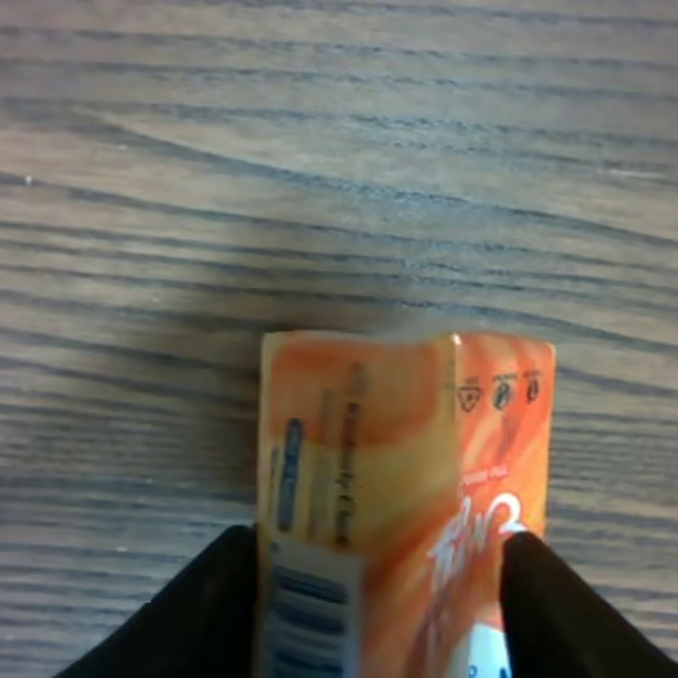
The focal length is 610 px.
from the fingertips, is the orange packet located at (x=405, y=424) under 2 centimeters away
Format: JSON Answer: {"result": false}
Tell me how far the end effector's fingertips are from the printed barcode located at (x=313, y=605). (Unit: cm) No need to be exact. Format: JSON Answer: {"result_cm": 2}
